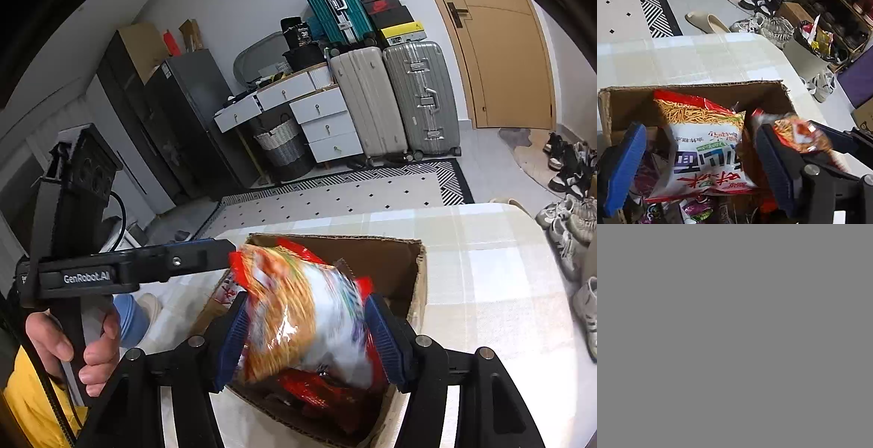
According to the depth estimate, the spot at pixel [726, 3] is 1.581 m from the camera.
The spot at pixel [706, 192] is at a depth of 0.159 m.
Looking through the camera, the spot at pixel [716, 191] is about 0.159 m away.
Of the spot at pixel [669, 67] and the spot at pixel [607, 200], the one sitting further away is the spot at pixel [669, 67].
